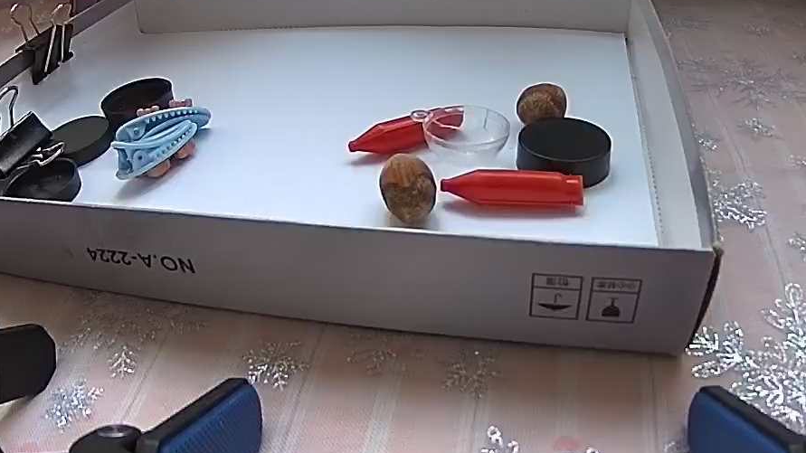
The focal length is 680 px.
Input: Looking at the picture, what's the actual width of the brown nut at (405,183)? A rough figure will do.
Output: 19 millimetres
